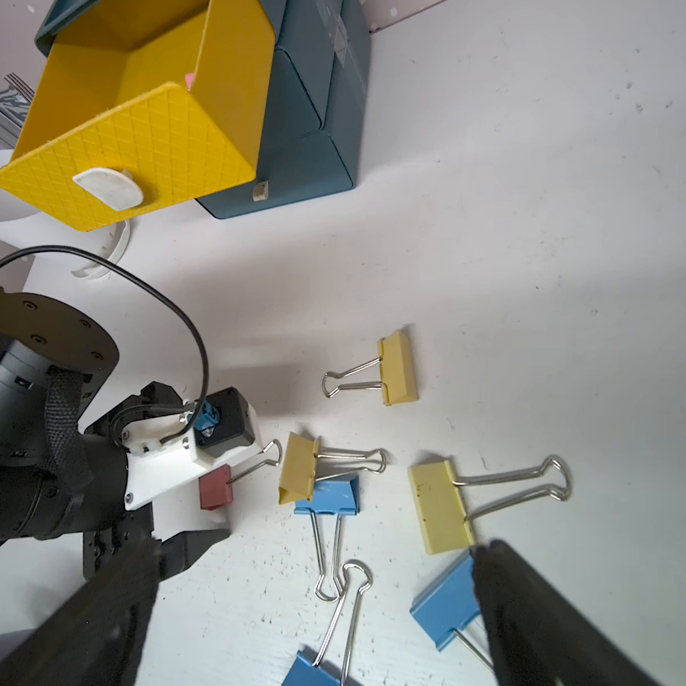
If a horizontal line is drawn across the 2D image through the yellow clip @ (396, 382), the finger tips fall below it.
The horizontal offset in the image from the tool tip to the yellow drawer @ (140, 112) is 9.3 centimeters to the left.
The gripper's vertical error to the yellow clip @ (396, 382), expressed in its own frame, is 7.4 centimeters down.
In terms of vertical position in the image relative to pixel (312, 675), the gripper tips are further up.
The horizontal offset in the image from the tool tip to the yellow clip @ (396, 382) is 6.4 centimeters to the right.
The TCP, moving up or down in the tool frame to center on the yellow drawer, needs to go 9.7 centimeters up.
